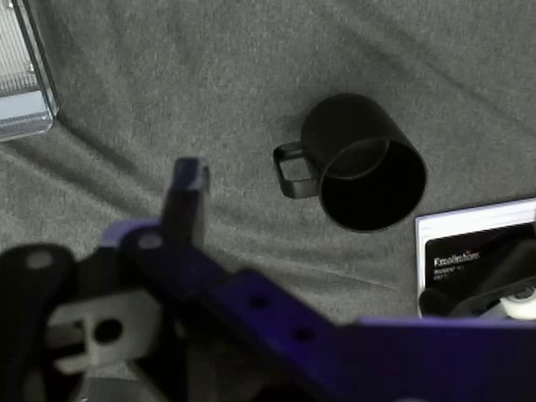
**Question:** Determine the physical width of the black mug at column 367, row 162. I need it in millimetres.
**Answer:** Approximately 113 millimetres

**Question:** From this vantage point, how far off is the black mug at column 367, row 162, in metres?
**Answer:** Approximately 0.526 metres

